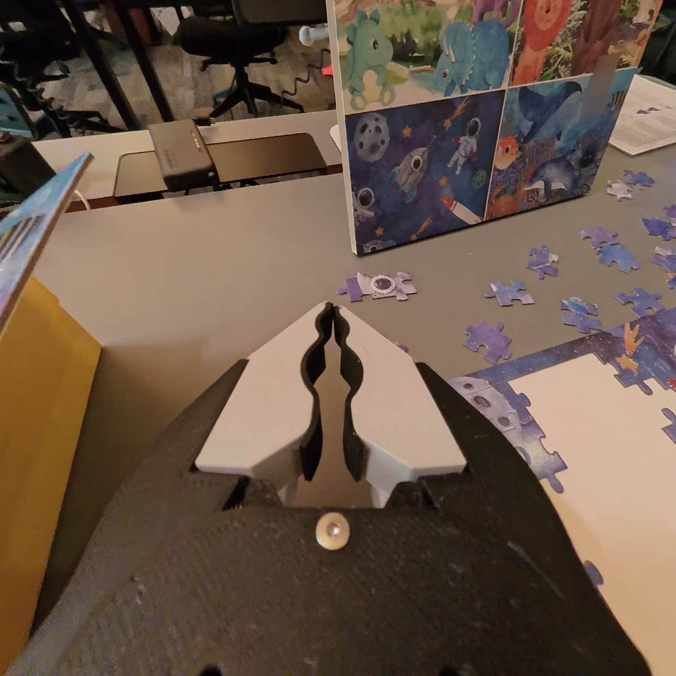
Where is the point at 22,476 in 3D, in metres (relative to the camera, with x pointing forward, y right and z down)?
(0.144, -0.160, 0.070)

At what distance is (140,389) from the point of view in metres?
0.207

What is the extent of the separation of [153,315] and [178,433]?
8.29 inches

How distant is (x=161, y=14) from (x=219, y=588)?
162.77 inches

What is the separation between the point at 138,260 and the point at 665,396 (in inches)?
17.89

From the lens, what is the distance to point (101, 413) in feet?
0.648

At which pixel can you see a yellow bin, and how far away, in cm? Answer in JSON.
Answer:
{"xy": [40, 402], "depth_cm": 16.0}

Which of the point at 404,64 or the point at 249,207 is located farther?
the point at 249,207

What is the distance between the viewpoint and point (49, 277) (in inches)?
10.26

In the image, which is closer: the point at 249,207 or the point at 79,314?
the point at 79,314

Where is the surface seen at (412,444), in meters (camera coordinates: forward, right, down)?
(0.070, 0.018, 0.026)

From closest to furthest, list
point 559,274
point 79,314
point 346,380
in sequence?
point 346,380, point 79,314, point 559,274

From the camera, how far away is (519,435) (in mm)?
193

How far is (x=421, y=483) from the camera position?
0.062 metres

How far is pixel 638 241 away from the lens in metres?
0.298

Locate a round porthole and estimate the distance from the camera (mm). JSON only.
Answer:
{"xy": [378, 287], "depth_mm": 260}

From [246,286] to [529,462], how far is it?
0.841 ft

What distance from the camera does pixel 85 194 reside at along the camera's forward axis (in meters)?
0.329

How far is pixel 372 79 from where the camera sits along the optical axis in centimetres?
20.5
